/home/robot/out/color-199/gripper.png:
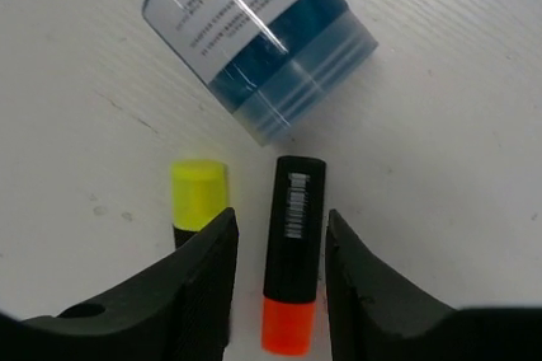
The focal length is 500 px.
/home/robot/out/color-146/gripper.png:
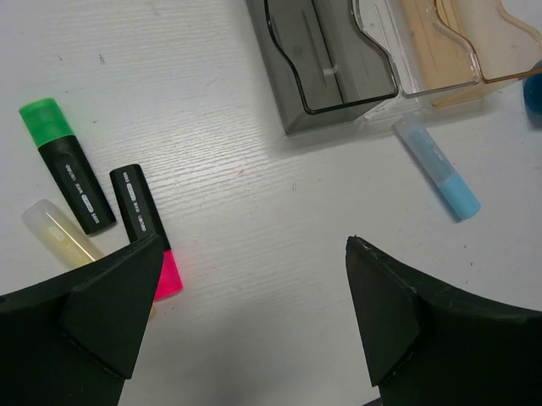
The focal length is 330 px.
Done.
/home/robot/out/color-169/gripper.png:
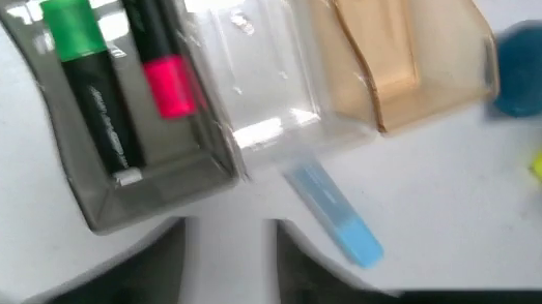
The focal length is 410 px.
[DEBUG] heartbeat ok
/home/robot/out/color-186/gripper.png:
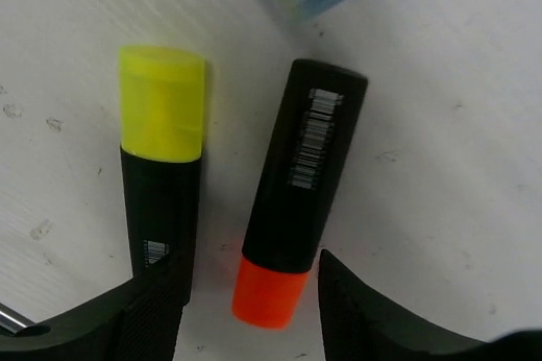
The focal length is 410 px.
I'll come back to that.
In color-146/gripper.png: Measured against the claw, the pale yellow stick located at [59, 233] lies left.
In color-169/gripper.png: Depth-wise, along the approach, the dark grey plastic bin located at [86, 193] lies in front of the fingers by 1.9 inches.
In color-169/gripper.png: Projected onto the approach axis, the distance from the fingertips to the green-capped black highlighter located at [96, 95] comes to 3.9 inches.
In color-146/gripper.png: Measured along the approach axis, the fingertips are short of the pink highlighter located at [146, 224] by 2.6 inches.
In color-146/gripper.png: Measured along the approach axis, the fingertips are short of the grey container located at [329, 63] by 8.8 inches.
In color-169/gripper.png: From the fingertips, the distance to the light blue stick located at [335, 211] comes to 6.2 inches.
